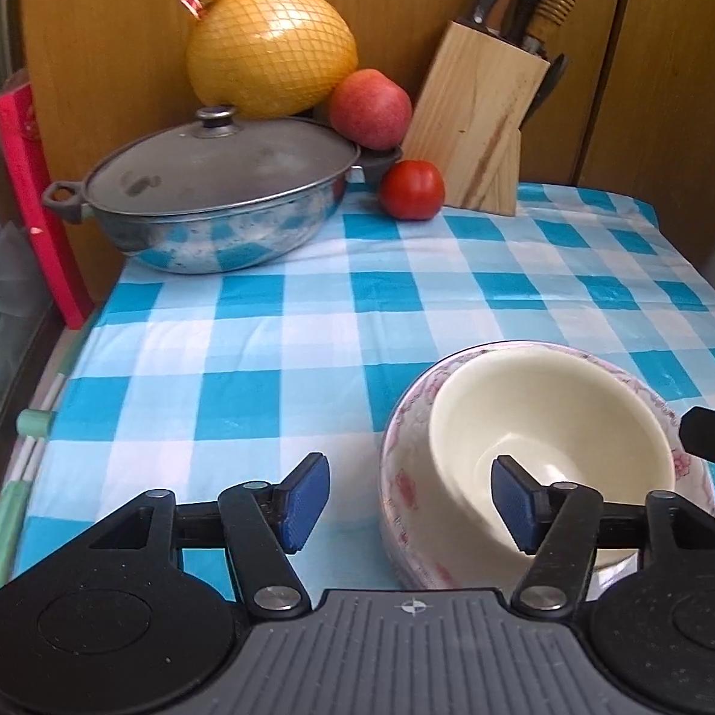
Suppose the apple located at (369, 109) and the pan lid switched positions. On which side of the apple would the pan lid then be, left or right? Answer: right
In image pixel coordinates, with x growing rightward, does the tomato located at (412, 188) have a smaller x value than the pan lid? Answer: no
Would shoving the cream bowl located at (550, 409) leftward bring it closer to the middle of the picture? Answer: yes
If the robot shifts sideways to the camera's left, does it go toward or away from the cream bowl located at (550, 409)? Answer: away from
Which side of the netted yellow fruit located at (268, 49), right or left as the camera sees it, would you poke so that it slides closer to the tomato located at (412, 188)? Answer: left
